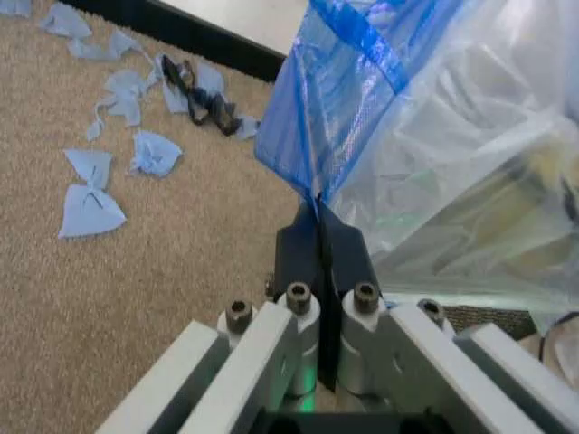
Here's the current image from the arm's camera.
Query: What is the Euclidean distance between point 154,217 and point 213,233?
A: 3 inches
B: 2 inches
Result: A
Query: Point 311,146 to point 247,342, how far?
A: 3 inches
B: 6 inches
Result: A
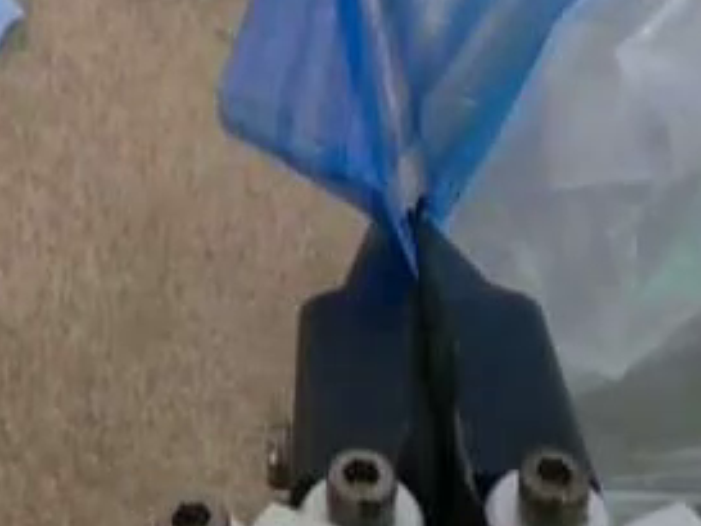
Query: What is the Euclidean distance between point 91,468 and point 337,109?
A: 4 inches
B: 9 inches
Result: B
Query: Point 47,350 to point 401,234, how far?
A: 20 inches
B: 9 inches
C: 4 inches
Result: B
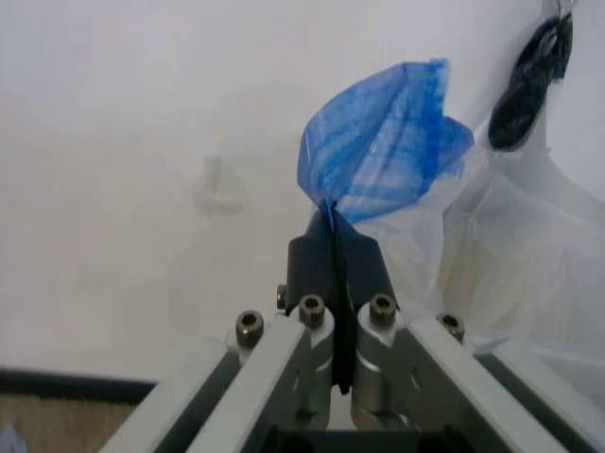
Query: What is the Euclidean distance between point 577,178 and point 77,93?
A: 26 inches
B: 56 inches
Result: A
Query: Point 94,29 to point 140,244, how far?
A: 8 inches
B: 19 inches
C: 5 inches
D: 13 inches
Result: A
